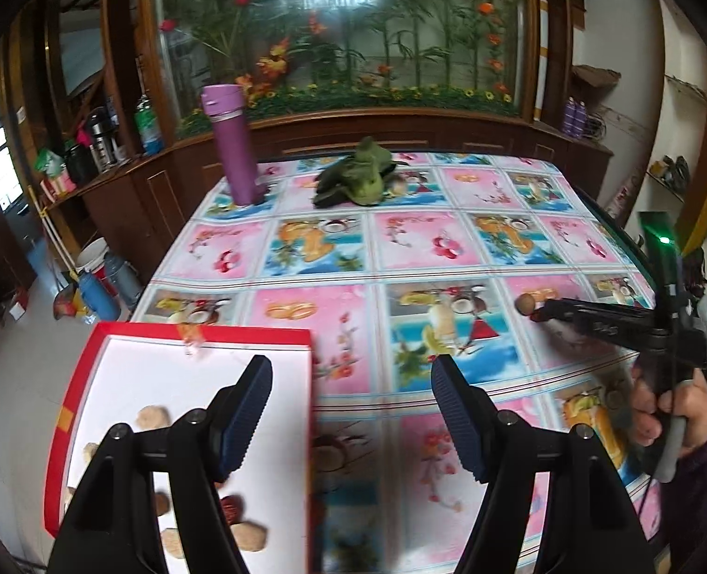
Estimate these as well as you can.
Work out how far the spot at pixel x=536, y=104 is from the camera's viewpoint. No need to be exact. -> About 1.08 metres
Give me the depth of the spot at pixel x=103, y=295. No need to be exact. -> About 1.10 metres
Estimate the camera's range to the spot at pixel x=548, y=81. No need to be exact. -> About 0.95 metres
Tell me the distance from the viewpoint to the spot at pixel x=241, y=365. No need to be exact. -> About 0.23 metres
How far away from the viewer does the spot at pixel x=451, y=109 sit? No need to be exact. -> About 1.06 metres
